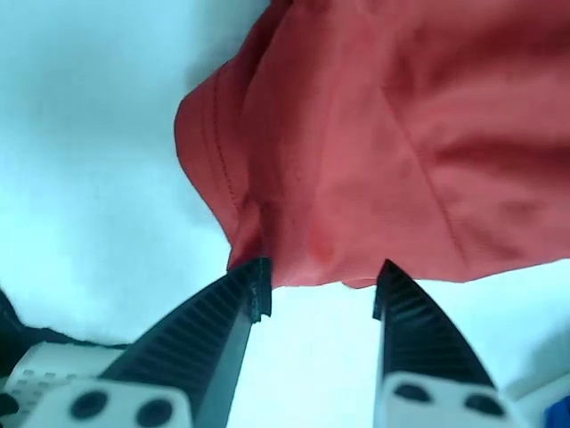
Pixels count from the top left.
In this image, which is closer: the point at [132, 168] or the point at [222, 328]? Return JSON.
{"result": "point at [222, 328]"}

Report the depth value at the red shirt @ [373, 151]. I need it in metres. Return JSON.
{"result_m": 0.160}

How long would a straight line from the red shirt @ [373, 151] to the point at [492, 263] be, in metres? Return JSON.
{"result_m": 0.071}

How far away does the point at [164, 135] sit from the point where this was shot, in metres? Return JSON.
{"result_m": 0.167}

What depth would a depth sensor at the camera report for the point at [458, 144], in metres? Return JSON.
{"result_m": 0.162}

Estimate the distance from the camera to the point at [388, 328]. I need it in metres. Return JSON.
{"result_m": 0.097}

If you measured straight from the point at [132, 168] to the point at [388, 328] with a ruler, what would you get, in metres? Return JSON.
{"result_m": 0.128}

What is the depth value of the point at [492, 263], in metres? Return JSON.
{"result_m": 0.172}

